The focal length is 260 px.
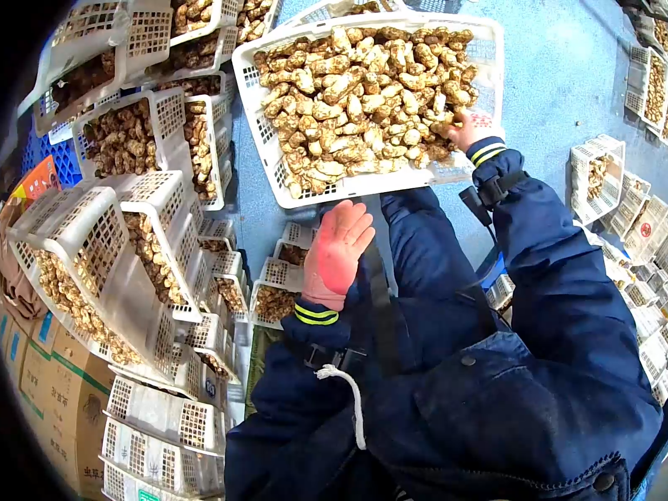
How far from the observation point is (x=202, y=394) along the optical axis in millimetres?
655

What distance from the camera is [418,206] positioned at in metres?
0.634

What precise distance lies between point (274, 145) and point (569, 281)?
1.781 ft

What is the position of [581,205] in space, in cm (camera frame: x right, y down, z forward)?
(132.6, -25.4, 88.9)

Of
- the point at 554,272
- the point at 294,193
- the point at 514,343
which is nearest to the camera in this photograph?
the point at 514,343

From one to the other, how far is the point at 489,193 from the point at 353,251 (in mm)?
226

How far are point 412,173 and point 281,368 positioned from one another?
0.434 m

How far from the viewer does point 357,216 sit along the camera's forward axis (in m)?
0.380

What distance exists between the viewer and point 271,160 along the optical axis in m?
0.475

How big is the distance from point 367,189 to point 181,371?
27.44 inches

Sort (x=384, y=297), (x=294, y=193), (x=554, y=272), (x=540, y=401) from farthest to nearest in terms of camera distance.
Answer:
(x=294, y=193)
(x=384, y=297)
(x=554, y=272)
(x=540, y=401)

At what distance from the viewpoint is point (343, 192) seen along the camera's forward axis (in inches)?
20.59

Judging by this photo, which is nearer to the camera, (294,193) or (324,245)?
(324,245)

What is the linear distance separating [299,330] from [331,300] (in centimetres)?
6.2

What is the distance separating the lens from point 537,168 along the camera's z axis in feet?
2.958

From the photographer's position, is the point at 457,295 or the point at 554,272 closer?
the point at 554,272

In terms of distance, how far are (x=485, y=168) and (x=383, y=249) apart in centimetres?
43.2

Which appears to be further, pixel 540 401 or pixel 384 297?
pixel 384 297

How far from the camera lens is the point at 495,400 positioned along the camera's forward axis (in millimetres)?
138

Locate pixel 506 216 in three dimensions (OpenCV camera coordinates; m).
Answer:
(0.233, -0.048, 0.291)

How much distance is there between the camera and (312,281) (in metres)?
0.342

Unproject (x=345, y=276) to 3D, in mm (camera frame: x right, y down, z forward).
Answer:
(16, 38, 377)

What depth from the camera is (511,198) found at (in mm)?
282
